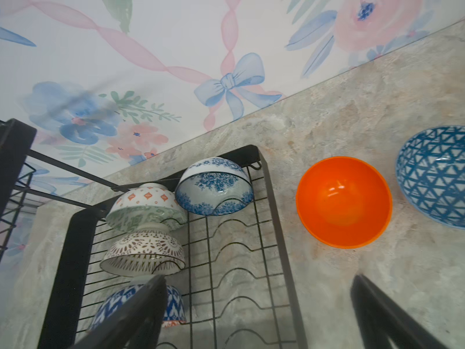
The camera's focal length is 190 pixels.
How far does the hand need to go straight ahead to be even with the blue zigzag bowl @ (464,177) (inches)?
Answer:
6.2 inches
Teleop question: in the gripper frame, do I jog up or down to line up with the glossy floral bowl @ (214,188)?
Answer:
down
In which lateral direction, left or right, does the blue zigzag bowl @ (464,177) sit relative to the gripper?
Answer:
right
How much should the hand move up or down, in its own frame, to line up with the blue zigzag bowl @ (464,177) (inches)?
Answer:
1.1 inches down
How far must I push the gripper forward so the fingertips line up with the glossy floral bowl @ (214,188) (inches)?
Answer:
9.6 inches
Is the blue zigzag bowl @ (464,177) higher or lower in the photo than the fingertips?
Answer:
higher
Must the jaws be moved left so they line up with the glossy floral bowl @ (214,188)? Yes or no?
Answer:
yes
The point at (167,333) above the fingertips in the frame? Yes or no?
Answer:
no
